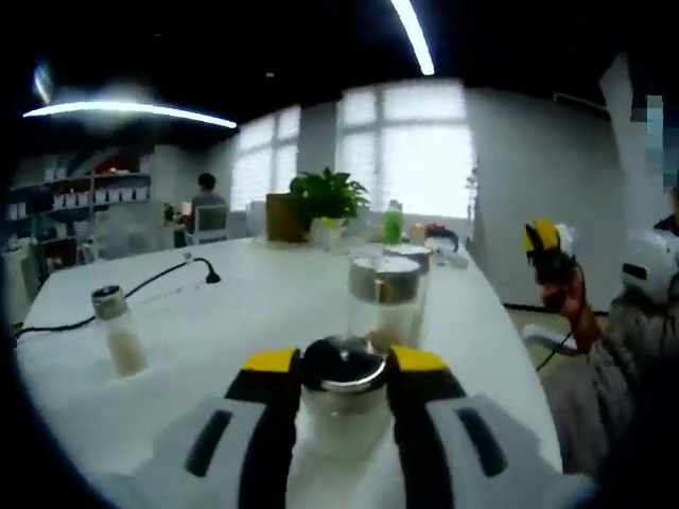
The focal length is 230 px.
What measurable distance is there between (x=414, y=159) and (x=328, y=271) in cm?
221.4

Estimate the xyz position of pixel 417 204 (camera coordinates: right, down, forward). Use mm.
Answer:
(813, -536, 2373)

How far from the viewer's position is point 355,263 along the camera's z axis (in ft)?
0.536

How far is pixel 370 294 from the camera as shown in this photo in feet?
0.507

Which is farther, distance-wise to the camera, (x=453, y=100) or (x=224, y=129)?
(x=224, y=129)

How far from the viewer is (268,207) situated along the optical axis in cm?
108.3

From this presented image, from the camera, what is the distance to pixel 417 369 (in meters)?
0.086

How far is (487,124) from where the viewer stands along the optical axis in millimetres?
1810

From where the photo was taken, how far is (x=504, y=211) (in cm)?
189.1

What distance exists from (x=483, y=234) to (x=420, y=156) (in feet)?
3.671

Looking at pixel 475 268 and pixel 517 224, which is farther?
pixel 517 224

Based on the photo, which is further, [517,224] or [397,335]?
[517,224]

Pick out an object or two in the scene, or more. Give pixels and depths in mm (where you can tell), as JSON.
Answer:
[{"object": "steel lid", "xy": [384, 282], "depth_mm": 151}, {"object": "dark cap", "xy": [107, 294]}, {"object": "white table", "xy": [265, 308], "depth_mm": 344}, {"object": "shiny metal cap", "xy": [342, 384], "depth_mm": 86}]

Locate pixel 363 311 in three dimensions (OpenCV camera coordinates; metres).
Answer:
(0.013, 0.043, 0.158)

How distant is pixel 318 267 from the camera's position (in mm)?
620

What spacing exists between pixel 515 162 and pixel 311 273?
247.1 cm

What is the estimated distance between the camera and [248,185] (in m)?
3.588

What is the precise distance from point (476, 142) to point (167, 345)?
2.748 metres
